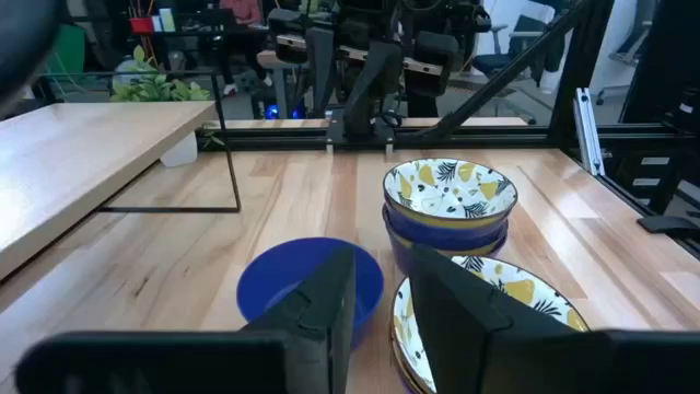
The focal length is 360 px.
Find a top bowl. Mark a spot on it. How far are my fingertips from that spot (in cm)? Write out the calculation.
Where the fingertips would meet: at (385, 262), depth ≈ 11.0 cm
Top bowl: at (451, 193), depth ≈ 38.1 cm
Ahead = object depth - fingertip depth = 38.1 - 11.0 = 27.1 cm
Right of the fingertips ≈ 9.6 cm
Down from the fingertips ≈ -2.7 cm
Distance = √(ahead² + right² + down²) = √(27.1² + 9.6² + (-2.7)²) = 28.9 cm
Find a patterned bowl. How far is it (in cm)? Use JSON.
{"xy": [526, 288], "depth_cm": 24.6}
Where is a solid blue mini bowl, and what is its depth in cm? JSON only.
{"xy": [278, 269], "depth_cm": 31.4}
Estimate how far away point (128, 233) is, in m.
0.44
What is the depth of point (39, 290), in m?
0.35
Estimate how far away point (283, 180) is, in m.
0.56
